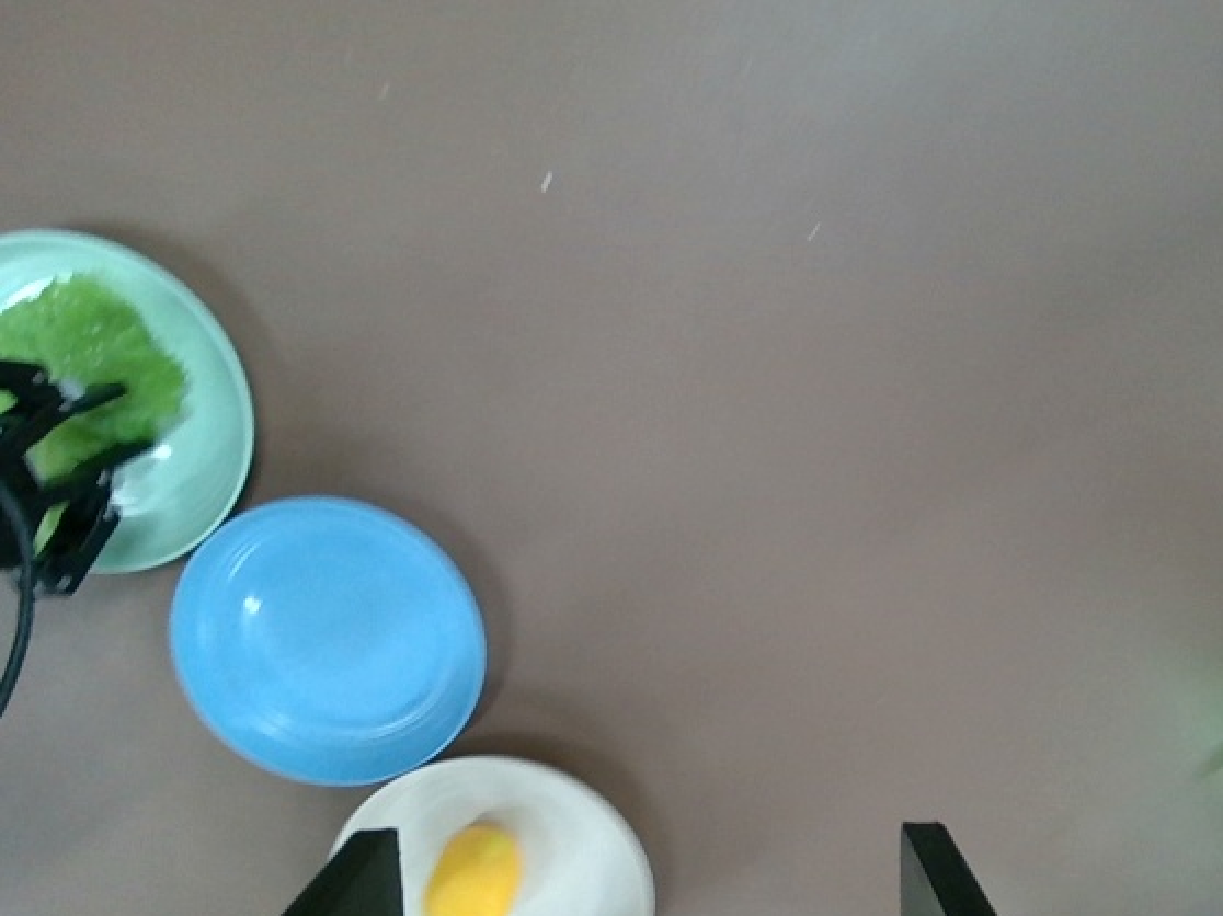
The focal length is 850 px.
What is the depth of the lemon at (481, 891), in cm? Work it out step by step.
True size ≈ 5.6 cm
Edges: (435, 868), (511, 906)
Size in the image = √((511 − 435)² + (906 − 868)²) = 85 px
Depth = focal length × true size / size in the image = 850 × 5.6 / 85 = 56.0 cm
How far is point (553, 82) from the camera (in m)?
0.47
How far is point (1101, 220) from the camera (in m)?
0.50
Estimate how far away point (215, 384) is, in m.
0.50
